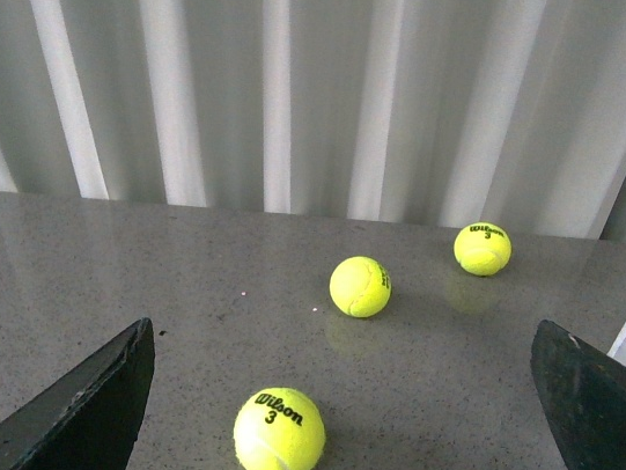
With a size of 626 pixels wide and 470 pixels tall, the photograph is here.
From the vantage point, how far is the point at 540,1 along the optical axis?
553 millimetres

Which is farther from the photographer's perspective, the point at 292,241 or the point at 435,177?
the point at 435,177

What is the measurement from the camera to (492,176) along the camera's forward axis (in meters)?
0.661

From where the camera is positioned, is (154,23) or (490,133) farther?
(490,133)

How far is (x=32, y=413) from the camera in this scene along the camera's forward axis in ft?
0.221

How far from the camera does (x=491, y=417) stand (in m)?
0.411

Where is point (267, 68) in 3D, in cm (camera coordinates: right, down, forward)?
(-6.0, -22.0, 61.4)

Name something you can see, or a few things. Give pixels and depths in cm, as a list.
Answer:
- Wilson ball [279,434]: 31.8 cm

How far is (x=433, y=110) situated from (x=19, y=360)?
0.574 metres

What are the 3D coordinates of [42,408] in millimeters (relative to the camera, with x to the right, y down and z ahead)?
(-42, 27, 69)

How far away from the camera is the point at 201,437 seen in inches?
14.63

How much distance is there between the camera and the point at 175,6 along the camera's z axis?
0.567 meters

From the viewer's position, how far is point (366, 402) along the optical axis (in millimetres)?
415

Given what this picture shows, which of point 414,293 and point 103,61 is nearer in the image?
point 414,293

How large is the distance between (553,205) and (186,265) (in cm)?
54.7

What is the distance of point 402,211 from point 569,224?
255 mm

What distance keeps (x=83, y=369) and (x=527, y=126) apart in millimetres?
675

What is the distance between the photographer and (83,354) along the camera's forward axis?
0.438 metres
